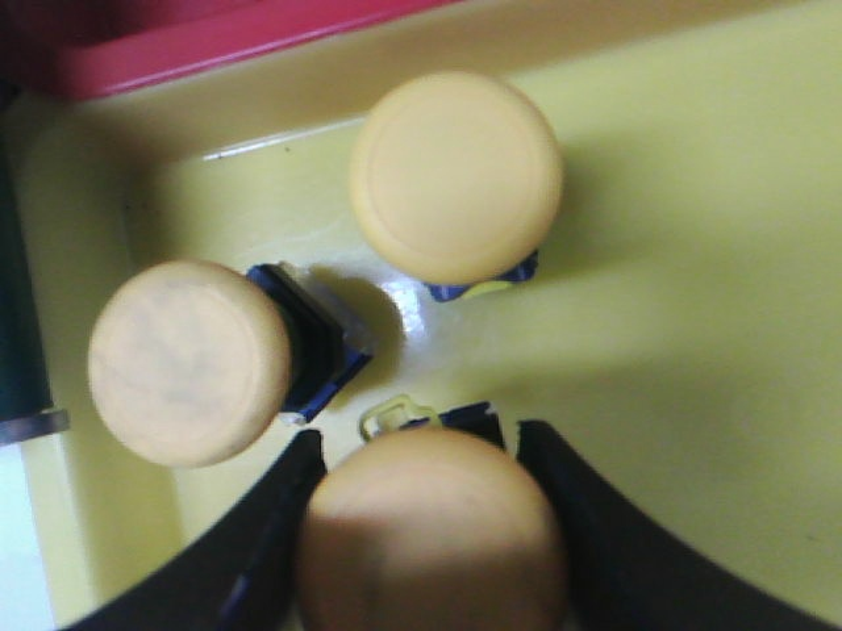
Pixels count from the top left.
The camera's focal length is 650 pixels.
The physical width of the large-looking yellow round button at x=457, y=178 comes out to 0.037m.
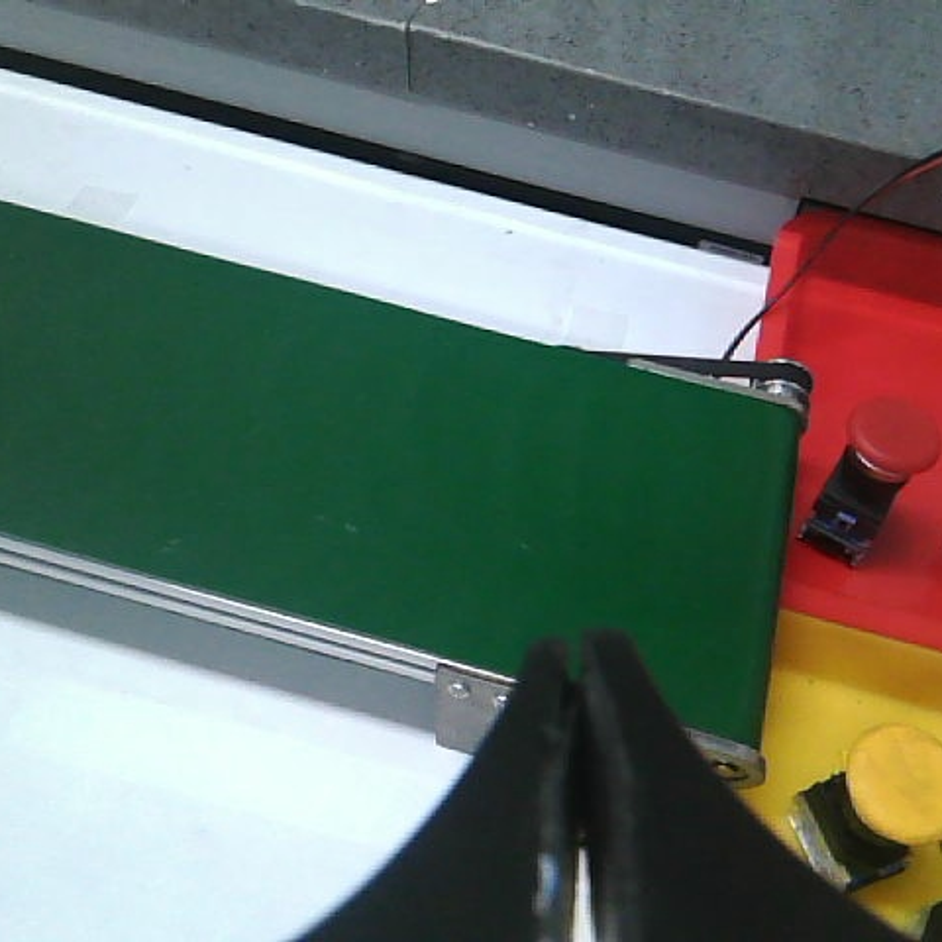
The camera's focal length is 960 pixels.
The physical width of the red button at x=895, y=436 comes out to 0.037m.
